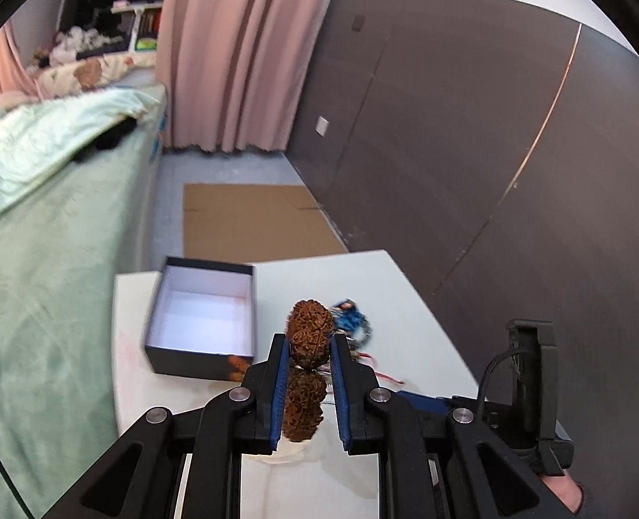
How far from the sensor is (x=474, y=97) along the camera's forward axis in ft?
1.933

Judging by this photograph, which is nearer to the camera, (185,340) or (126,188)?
(185,340)

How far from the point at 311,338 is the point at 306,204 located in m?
1.314

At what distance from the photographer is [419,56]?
2.370 ft

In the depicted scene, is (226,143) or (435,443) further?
(226,143)

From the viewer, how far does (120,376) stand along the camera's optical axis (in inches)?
8.07

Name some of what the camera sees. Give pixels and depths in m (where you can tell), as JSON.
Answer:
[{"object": "green cover", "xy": [38, 238]}, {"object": "black box", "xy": [197, 358], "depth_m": 0.210}, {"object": "white table", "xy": [395, 291], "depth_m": 0.422}]

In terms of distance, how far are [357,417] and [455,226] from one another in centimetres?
77.1

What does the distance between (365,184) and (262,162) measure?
84.3 cm

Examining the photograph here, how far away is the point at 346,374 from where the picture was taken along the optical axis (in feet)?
0.294

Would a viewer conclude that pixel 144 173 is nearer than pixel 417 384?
No

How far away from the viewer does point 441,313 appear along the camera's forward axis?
78.1 cm

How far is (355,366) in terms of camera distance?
0.095 metres

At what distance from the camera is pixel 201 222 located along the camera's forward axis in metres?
1.073

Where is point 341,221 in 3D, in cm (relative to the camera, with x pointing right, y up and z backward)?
(10.3, 17.5, -125.0)

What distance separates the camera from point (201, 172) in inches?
53.97

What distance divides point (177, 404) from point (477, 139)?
2.779 feet

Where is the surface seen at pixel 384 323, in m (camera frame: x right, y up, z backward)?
(0.092, -0.089, -0.370)
